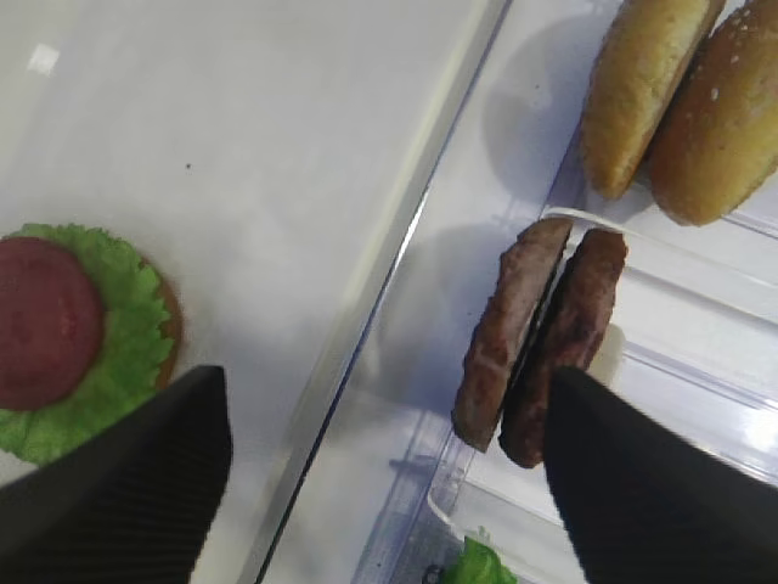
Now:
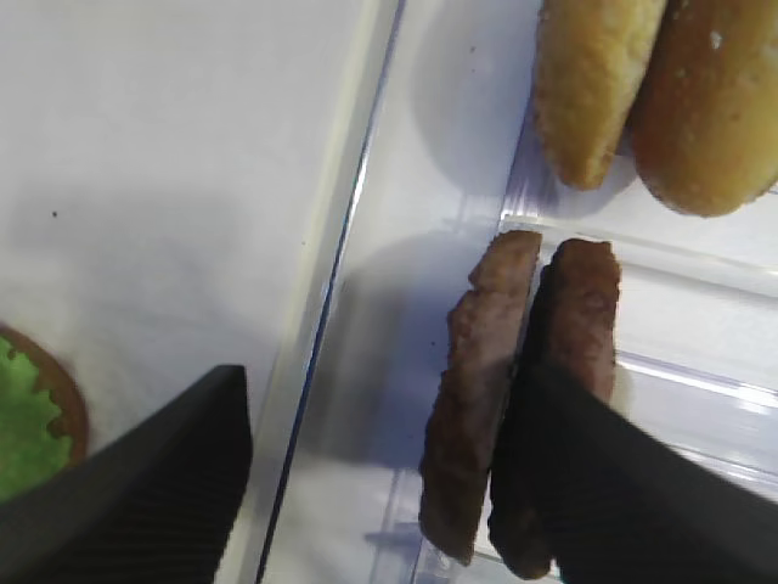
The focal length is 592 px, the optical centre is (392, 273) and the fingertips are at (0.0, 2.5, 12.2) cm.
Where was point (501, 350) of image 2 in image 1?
[536, 281]
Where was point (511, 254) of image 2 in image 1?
[549, 226]
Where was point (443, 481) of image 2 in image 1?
[479, 370]
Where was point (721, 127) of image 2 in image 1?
[711, 154]
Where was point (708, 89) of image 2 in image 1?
[705, 127]
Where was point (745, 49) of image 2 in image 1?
[733, 102]
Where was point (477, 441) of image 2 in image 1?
[509, 340]
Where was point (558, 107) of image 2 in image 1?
[599, 127]
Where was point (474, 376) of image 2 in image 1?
[515, 294]
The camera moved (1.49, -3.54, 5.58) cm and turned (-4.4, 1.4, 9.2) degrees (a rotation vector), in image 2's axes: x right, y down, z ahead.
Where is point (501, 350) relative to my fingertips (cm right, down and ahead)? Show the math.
Same point in image 1: (536, 281)
Lens distortion: small
Corrected for the turn = (536, 281) rotated by (4.4, -1.4, -9.2) degrees = (517, 214)
Shift in y = 214 − 350 = -136 px
Pixels from centre = 214 − 273 = -59 px
Depth = (focal length × move down − pixels from centre × move ahead) ÷ shift = (592 × (-3.54) − (-59) × 5.58) ÷ (-136) = (-2095.68 − (-329.22)) ÷ (-136) = -1766.46 ÷ (-136) = 13.0 cm
Right of the camera = (x − centre x) × depth ÷ focal length = (501 − 392) × 13.0 ÷ 592 = 2.4 cm
Down from the camera = (y − centre y) × depth ÷ focal length = (350 − 273) × 13.0 ÷ 592 = 1.7 cm
Offset = (right, down, depth) − fingertips = (2.4, 1.7, 13.0) − (0.0, 2.5, 12.2) = (2.4, -0.8, 0.8) cm
If I closed now, would that point be between the fingertips? maybe
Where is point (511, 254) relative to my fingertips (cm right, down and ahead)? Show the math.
Same point in image 1: (549, 226)
Lens distortion: small
Corrected for the turn = (549, 226) rotated by (4.4, -1.4, -9.2) degrees = (522, 157)
Shift in y = 157 − 254 = -97 px
Pixels from centre = 157 − 273 = -116 px
Depth = (focal length × move down − pixels from centre × move ahead) ÷ shift = (592 × (-3.54) − (-116) × 5.58) ÷ (-97) = (-2095.68 − (-647.28)) ÷ (-97) = -1448.4 ÷ (-97) = 14.9 cm
Right of the camera = (x − centre x) × depth ÷ focal length = (511 − 392) × 14.9 ÷ 592 = 3.0 cm
Down from the camera = (y − centre y) × depth ÷ focal length = (254 − 273) × 14.9 ÷ 592 = -0.5 cm
Offset = (right, down, depth) − fingertips = (3.0, -0.5, 14.9) − (0.0, 2.5, 12.2) = (3.0, -3.0, 2.7) cm
If I closed now, would that point be between the fingertips? no
